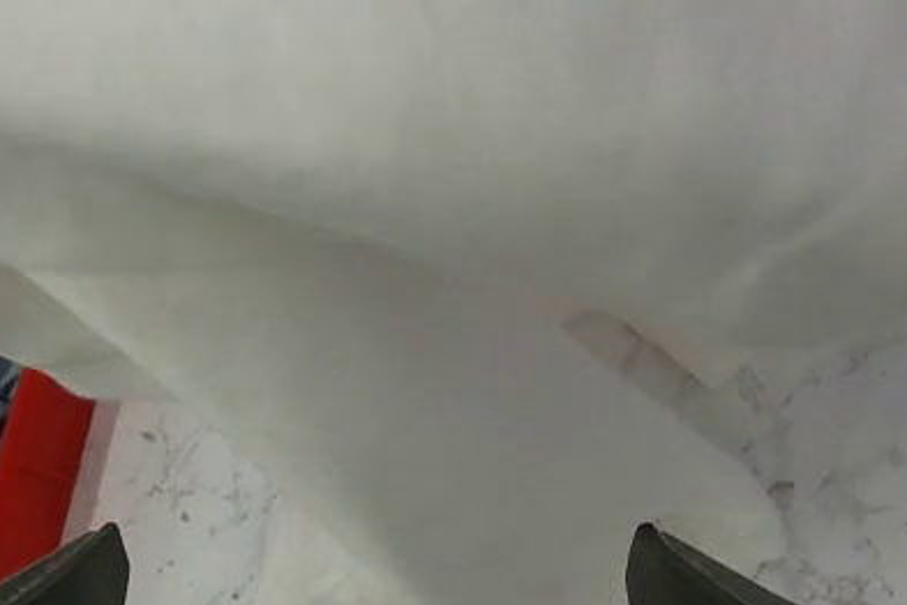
Operator: Where's the cloth at pixel [273, 169] relative to the claw, left or right?
Options: left | right
Robot: left
Operator: How far forward until the jaws are level with the cloth at pixel [273, 169]?
Options: 49 millimeters | 89 millimeters
Robot: 49 millimeters
